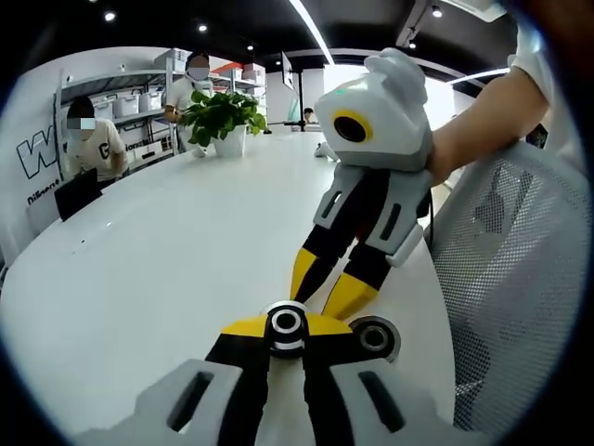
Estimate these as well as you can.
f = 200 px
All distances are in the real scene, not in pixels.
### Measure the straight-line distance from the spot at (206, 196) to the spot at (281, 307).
around 32.0 centimetres

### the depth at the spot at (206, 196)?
around 37.6 centimetres

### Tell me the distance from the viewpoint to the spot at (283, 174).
around 48.3 centimetres

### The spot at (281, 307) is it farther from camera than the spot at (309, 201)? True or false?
false

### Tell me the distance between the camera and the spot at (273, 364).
around 11.1 centimetres

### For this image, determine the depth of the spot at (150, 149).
around 194.8 centimetres

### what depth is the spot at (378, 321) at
around 11.8 centimetres

